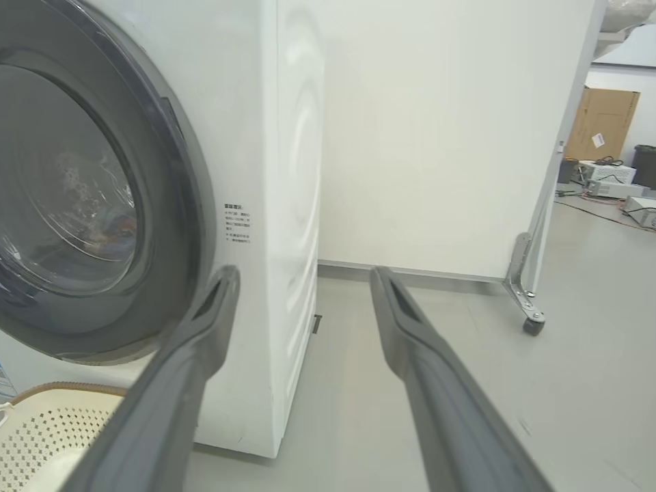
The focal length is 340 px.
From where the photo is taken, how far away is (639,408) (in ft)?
2.384

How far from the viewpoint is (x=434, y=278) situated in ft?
3.750

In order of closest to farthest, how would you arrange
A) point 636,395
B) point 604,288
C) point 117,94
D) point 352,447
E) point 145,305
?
1. point 117,94
2. point 145,305
3. point 352,447
4. point 636,395
5. point 604,288

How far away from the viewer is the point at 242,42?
0.269 meters

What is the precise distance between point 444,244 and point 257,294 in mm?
738

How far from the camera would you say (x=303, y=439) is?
58.9 centimetres

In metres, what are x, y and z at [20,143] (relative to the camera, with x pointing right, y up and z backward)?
(-0.336, 0.113, -0.325)

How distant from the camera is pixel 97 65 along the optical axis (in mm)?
250

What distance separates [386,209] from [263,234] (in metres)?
0.646

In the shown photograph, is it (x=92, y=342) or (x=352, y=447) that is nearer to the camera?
(x=92, y=342)

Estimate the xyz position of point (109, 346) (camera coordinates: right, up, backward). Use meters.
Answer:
(-0.267, -0.124, -0.383)

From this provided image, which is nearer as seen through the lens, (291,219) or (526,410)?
(291,219)

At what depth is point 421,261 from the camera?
1016 mm

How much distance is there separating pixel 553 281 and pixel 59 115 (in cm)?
136.0

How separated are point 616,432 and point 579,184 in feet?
6.992

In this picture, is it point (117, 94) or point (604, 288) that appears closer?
point (117, 94)

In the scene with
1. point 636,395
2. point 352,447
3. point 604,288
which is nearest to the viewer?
point 352,447

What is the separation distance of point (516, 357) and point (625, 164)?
2655 millimetres

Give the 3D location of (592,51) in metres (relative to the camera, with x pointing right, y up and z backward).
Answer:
(0.586, 0.432, -0.782)

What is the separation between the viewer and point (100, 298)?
1.245 feet

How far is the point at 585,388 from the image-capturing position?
0.766 meters

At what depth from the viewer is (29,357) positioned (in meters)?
0.482

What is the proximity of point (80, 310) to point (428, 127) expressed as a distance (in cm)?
81.4
